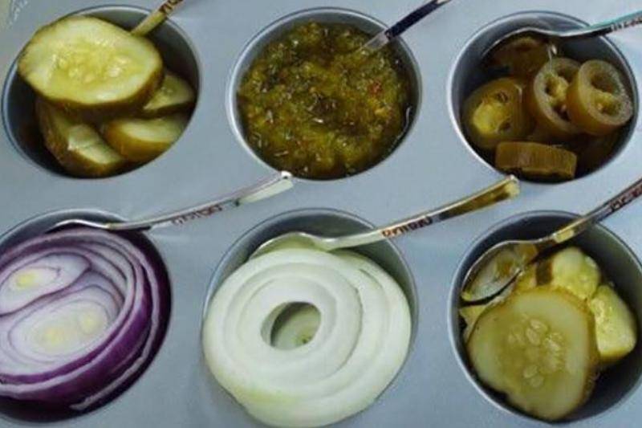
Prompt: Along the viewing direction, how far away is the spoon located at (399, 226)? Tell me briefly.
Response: It's about 0.529 m away.

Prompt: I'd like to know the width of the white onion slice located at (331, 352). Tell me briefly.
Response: Just about 0.069 m.

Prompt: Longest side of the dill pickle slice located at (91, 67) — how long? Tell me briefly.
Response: Probably 0.052 m.

